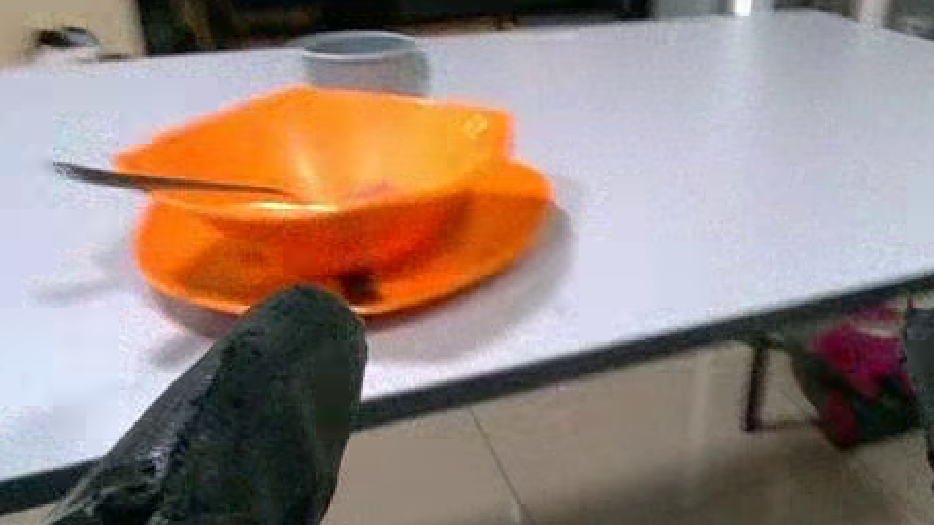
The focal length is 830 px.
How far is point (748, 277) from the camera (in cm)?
40.7
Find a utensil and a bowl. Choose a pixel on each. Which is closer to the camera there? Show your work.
Utensil: pixel (124, 177), depth ≈ 35.2 cm
Bowl: pixel (380, 167), depth ≈ 45.7 cm
Depths: 35.2 < 45.7
Closer to the camera: utensil
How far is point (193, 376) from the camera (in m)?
0.071
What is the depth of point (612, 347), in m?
0.353
